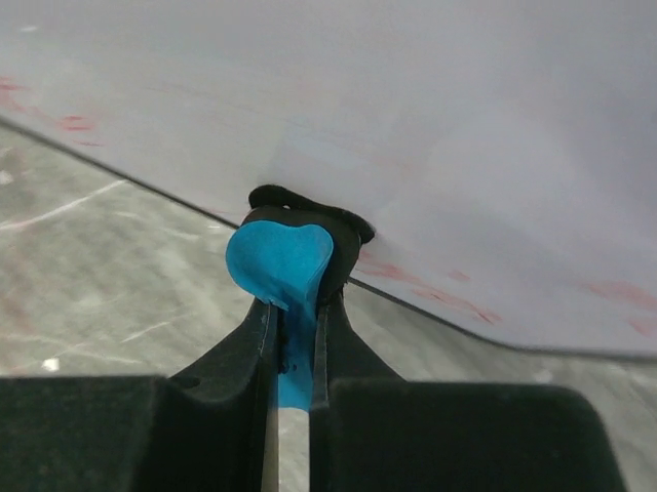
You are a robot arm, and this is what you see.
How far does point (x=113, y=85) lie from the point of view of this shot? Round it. Close to 0.21 m.
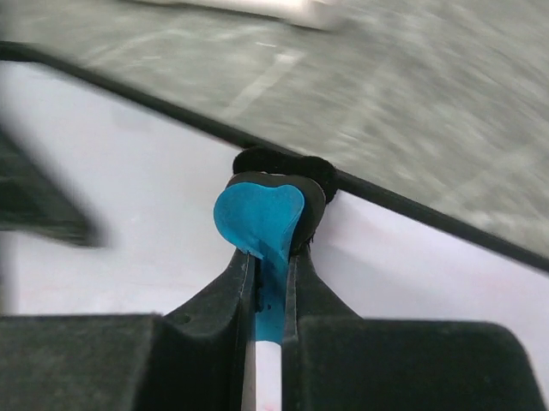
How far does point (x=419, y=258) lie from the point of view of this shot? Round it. Close to 0.32 m.
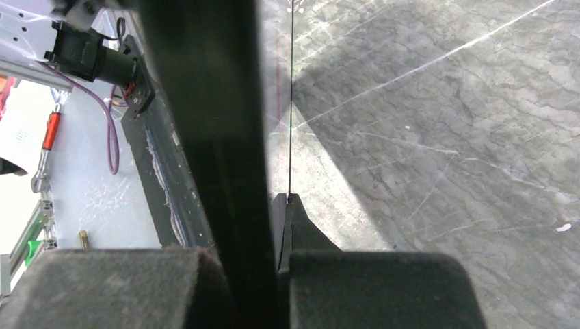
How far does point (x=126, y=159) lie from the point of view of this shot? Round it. Close to 0.56 m.
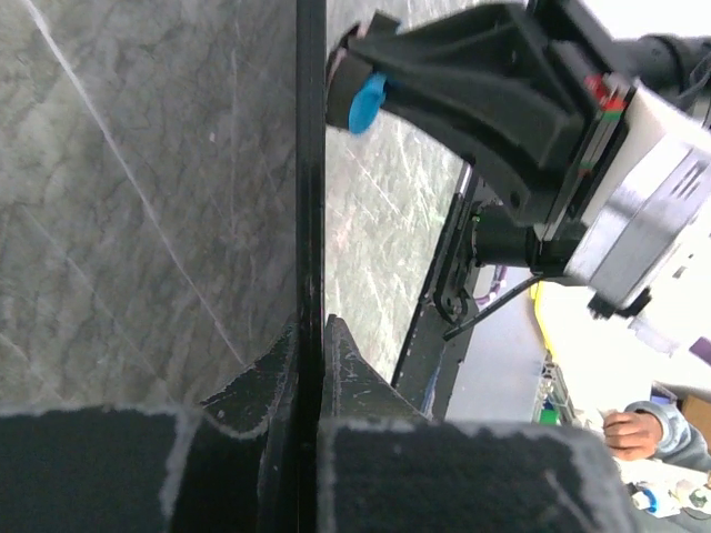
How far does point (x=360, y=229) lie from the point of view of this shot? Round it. Close to 0.35 m.
